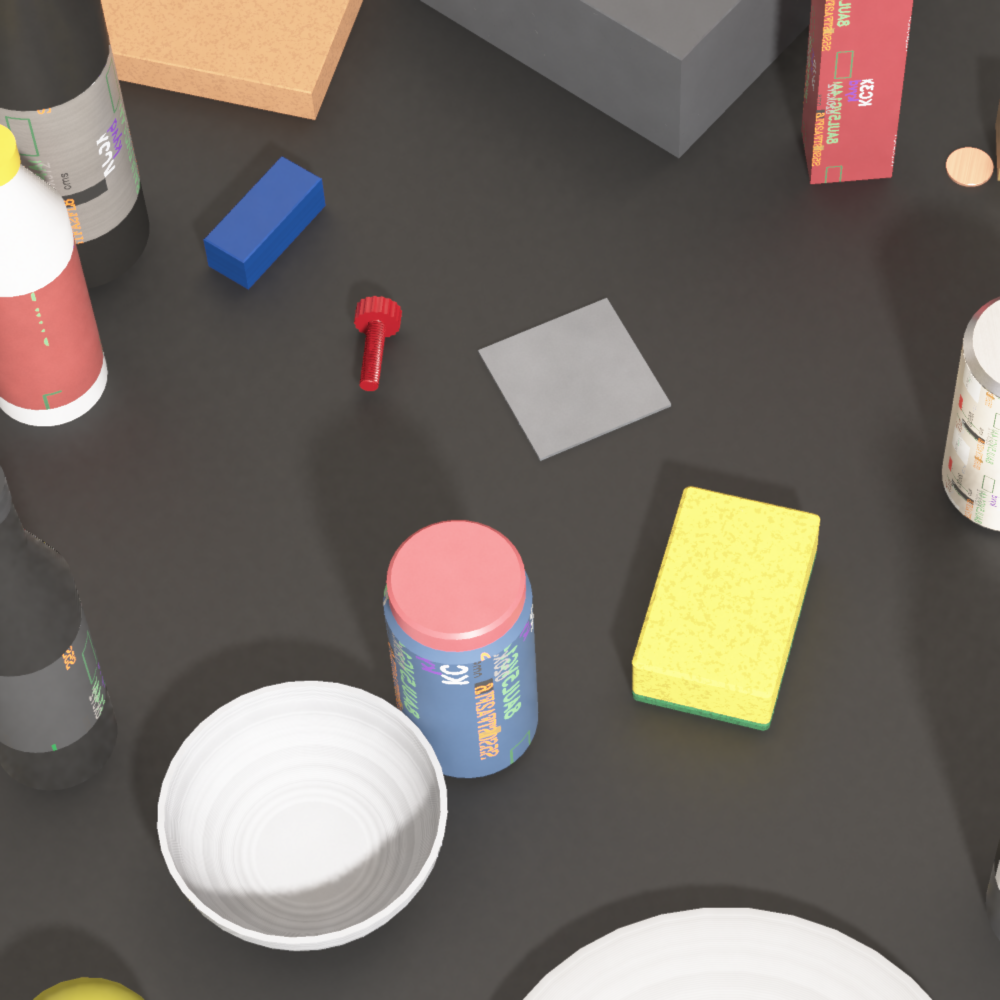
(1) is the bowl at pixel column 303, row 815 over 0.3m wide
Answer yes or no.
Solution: no
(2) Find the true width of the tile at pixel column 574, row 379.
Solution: about 0.07m
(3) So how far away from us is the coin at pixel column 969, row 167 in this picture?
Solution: about 1.65m
